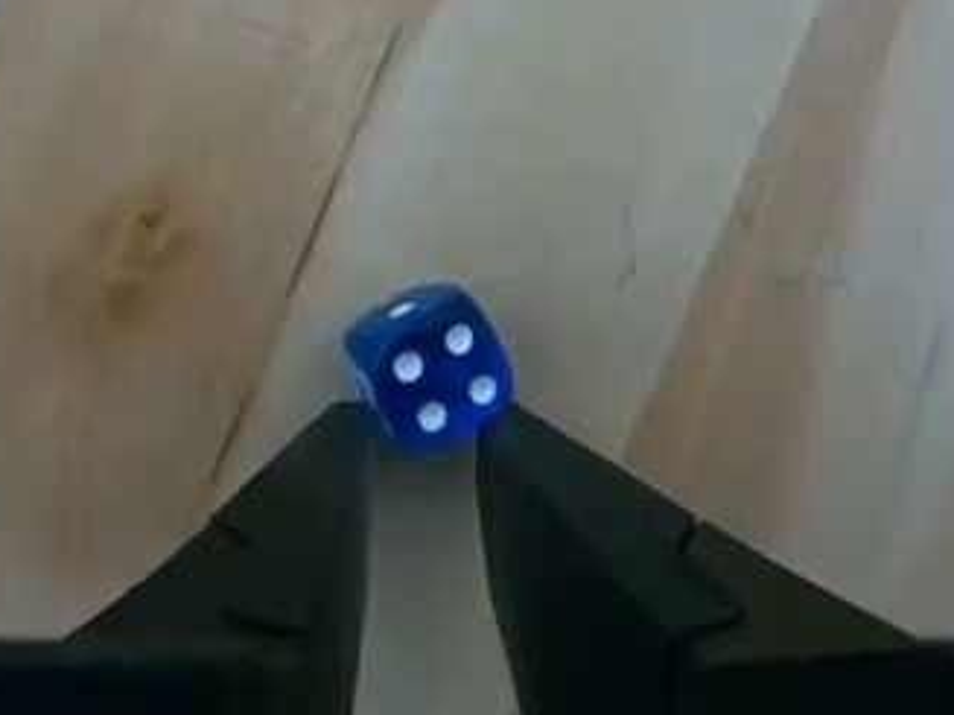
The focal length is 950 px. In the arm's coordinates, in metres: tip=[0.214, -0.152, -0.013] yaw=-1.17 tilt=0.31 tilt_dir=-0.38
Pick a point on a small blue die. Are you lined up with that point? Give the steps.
Small blue die: pixel (427, 354)
Going straight down, the gripper lands at: (428, 436)
Gap right in the picture ≈ -0.002 m
Gap up in the picture ≈ 0.011 m
Picture right, in the arm's axes = (cos(yaw), sin(yaw)) = (cos(-1.17), sin(-1.17)) = (0.390, -0.921)
Picture up, in the arm's axes = (-sin(yaw), cos(yaw)) = (0.921, 0.390)
Move = gap right * picture right + gap up * picture up = -0.002 * (0.390, -0.921) + 0.011 * (0.921, 0.390) = (0.009, 0.006) m
Goal = tip + move = (0.214, -0.152) + (0.009, 0.006) = (0.223, -0.146) m
Length of the move = sqrt(0.009^2 + 0.006^2) = 0.011 m
Lined up (within 0.02 m)? 0.011 < 0.02, so yes
